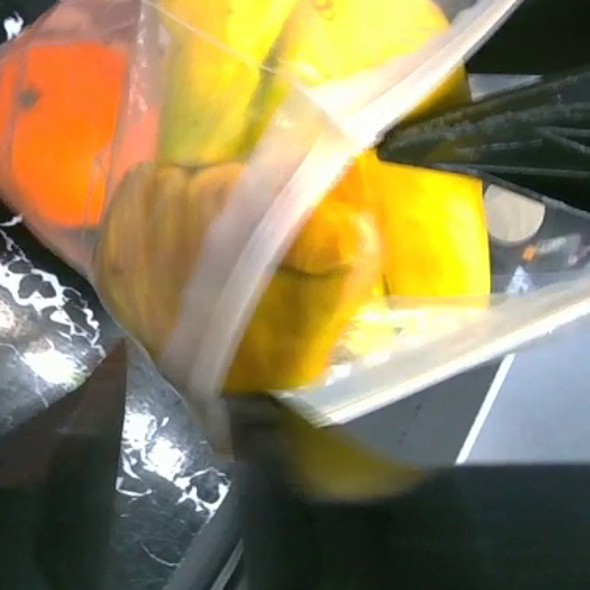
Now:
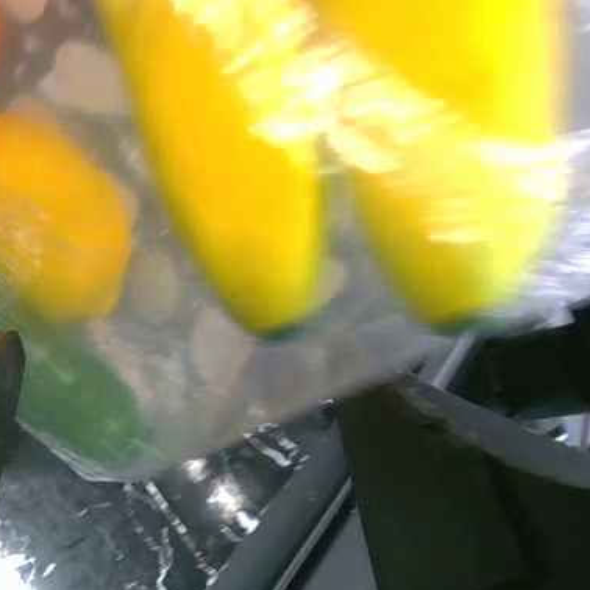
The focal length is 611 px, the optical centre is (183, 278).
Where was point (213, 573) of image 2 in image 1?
hidden
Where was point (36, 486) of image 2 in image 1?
[146, 368]
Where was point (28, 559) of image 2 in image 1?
[150, 416]
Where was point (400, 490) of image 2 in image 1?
on the gripper
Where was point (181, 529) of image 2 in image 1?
hidden
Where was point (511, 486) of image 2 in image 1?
on the gripper
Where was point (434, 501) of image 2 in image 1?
on the gripper
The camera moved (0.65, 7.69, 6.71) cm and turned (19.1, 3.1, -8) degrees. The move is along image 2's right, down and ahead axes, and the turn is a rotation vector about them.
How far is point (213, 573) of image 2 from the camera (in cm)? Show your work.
Same point in image 1: hidden, so can't triangulate
Depth by eye ≈ 29.9 cm
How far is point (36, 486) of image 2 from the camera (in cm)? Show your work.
Same point in image 1: (146, 368)
Lens distortion: small
With the camera's turn undone = (146, 368) rotated by (-19.1, -3.1, 8) degrees = (77, 587)
Parallax in y = 587 − 486 = 101 px
Pixels from centre = 587 − 278 = 309 px
Depth = (focal length × move down − pixels from centre × move ahead) ÷ parallax = (611 × 7.69 − 309 × 6.71) ÷ 101 = (4698.59 − 2073.39) ÷ 101 = 2625.2 ÷ 101 = 26.0 cm
